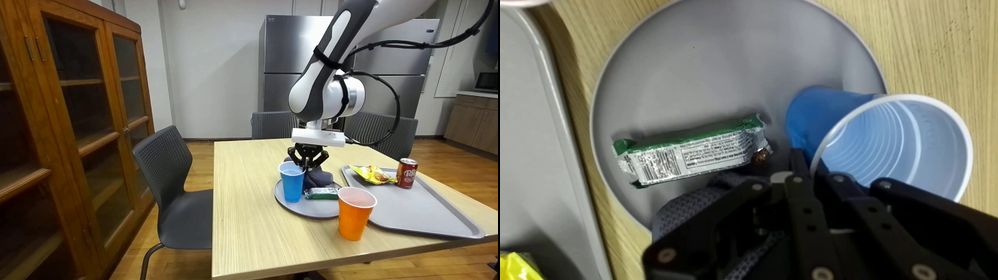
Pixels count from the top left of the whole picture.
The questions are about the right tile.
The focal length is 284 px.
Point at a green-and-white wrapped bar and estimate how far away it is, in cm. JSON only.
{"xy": [691, 149], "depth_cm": 24.0}
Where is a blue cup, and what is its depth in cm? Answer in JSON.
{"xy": [823, 112], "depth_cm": 17.0}
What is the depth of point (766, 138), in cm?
26.4
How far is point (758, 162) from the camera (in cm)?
25.8
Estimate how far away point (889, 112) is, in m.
0.204
